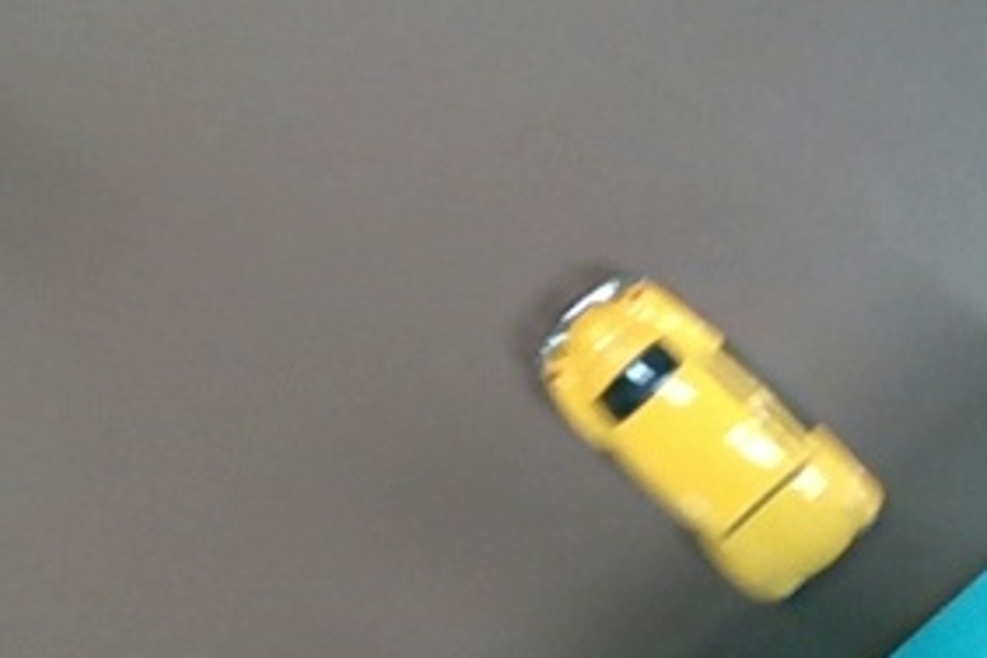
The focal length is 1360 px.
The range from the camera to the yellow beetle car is 37 centimetres.
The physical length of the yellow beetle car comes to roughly 10 centimetres.
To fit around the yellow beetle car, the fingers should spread 4 centimetres.
